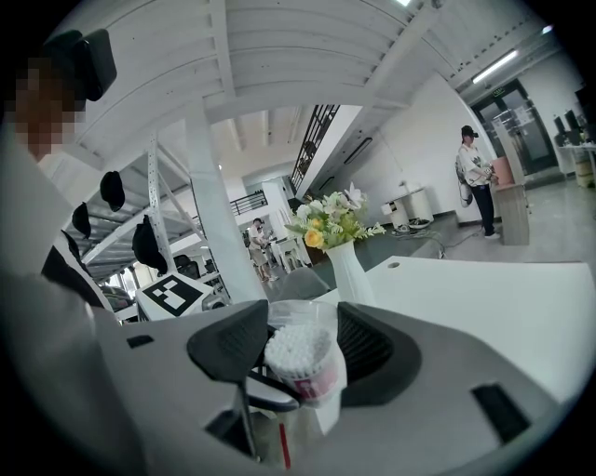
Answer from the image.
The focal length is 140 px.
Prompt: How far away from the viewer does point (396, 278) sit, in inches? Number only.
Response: 18.8

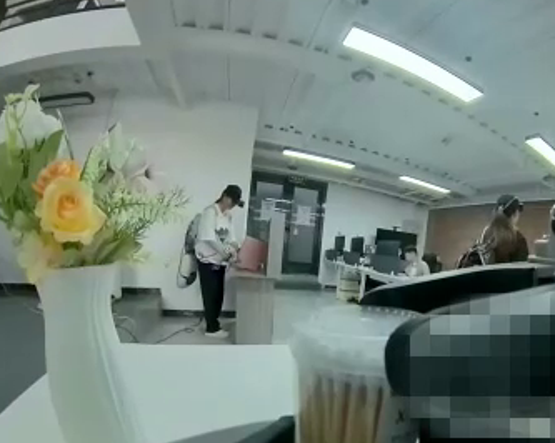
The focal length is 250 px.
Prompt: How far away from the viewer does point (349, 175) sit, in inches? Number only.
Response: 212.4

